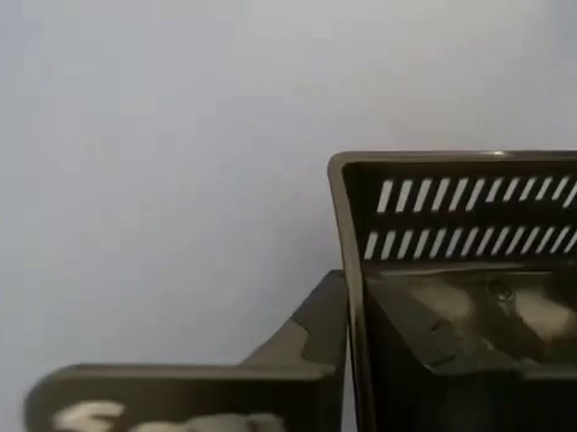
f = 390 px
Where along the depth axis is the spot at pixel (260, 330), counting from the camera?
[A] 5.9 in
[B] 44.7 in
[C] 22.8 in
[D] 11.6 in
A
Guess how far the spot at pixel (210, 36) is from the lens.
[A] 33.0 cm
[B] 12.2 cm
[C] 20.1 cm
C
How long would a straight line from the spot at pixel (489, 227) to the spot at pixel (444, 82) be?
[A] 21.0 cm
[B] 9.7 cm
B
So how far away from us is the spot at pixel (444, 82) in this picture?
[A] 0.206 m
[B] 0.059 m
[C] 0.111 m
A
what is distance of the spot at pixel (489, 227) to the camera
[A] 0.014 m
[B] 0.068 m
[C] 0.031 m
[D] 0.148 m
D
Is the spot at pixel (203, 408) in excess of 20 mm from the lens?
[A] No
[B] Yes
B
